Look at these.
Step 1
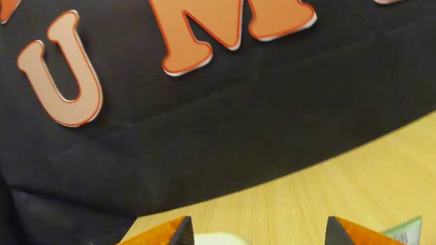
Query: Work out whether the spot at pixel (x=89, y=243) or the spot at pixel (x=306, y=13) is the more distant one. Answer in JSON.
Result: {"value": "spot at pixel (x=89, y=243)"}
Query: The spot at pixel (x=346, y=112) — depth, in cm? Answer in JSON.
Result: {"value_cm": 66.2}
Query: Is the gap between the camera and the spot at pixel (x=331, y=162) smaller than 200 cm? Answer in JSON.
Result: {"value": true}
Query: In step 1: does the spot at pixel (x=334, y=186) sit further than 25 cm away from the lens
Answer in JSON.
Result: {"value": true}
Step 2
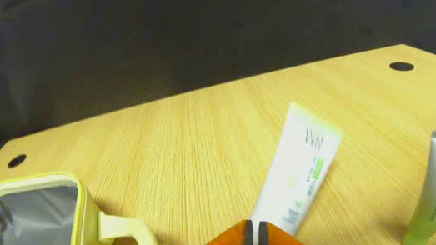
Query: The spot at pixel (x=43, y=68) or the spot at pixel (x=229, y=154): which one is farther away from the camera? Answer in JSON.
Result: {"value": "spot at pixel (x=43, y=68)"}
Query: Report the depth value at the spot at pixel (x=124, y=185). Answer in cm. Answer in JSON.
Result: {"value_cm": 35.7}
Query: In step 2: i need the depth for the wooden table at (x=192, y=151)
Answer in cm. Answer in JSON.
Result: {"value_cm": 39.7}
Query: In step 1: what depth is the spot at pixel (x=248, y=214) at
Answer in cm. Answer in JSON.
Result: {"value_cm": 64.4}
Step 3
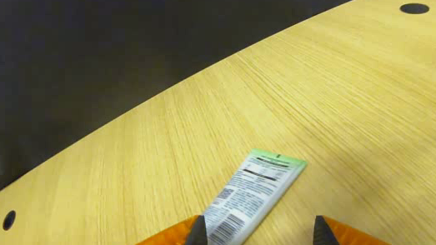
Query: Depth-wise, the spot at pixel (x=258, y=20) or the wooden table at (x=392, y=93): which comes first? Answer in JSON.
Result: {"value": "wooden table at (x=392, y=93)"}
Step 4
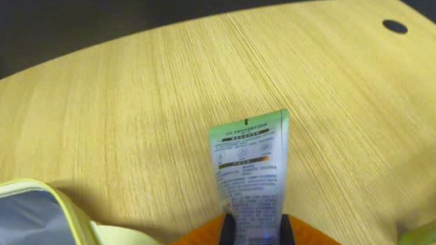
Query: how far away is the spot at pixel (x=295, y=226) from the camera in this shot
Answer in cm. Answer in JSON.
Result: {"value_cm": 12.9}
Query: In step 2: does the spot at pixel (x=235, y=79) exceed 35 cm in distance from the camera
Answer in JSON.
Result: {"value": true}
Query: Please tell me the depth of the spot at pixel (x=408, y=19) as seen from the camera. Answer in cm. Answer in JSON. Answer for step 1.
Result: {"value_cm": 52.9}
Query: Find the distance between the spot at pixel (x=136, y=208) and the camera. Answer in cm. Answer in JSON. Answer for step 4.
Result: {"value_cm": 25.1}
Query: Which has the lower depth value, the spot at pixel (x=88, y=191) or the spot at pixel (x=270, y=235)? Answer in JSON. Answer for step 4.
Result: {"value": "spot at pixel (x=270, y=235)"}
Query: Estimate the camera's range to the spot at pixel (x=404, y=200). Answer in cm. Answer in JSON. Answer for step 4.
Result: {"value_cm": 21.0}
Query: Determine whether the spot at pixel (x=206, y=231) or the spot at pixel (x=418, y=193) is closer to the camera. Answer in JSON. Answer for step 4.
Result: {"value": "spot at pixel (x=206, y=231)"}
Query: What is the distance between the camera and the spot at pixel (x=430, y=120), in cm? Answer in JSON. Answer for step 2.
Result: {"value_cm": 30.1}
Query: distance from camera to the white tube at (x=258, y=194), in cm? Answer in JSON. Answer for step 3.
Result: {"value_cm": 22.3}
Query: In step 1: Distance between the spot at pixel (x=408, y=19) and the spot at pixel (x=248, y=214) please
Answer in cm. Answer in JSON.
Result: {"value_cm": 73.2}
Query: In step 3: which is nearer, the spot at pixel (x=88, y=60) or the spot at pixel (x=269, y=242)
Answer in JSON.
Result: {"value": "spot at pixel (x=269, y=242)"}
